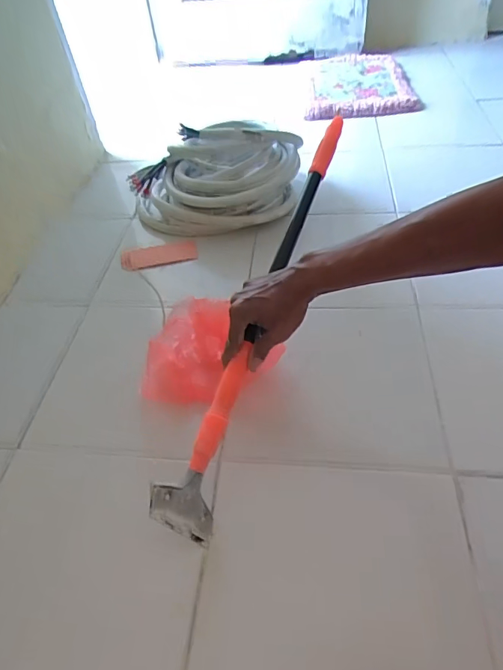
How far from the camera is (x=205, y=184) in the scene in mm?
885

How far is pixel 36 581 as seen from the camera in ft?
1.667

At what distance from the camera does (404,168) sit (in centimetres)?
117.5

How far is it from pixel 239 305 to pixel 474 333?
43.7cm

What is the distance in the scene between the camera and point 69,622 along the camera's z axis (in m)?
0.477

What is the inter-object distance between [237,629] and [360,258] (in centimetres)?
42.4

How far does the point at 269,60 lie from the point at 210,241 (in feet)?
3.399

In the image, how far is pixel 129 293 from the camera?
2.774 feet

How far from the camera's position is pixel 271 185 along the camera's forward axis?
0.895m

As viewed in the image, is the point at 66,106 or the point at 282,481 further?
the point at 66,106

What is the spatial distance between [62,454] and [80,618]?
21.8 centimetres

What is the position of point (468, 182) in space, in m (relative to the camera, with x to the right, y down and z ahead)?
(0.624, -0.439, 1.277)

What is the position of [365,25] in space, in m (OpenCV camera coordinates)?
(0.379, -1.028, 1.478)

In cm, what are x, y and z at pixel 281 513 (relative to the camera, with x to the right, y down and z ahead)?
(3.8, 22.6, 56.4)

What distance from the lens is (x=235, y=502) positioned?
567 millimetres

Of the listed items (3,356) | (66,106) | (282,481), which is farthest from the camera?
(66,106)

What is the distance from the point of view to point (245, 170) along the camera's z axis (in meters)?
0.917

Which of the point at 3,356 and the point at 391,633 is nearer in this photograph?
the point at 391,633

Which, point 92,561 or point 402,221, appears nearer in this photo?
point 402,221

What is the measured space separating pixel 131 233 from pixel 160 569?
849 millimetres

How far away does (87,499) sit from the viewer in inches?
22.73

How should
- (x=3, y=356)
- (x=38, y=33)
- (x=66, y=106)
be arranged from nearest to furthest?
(x=3, y=356) < (x=38, y=33) < (x=66, y=106)

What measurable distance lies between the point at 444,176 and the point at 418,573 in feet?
3.520
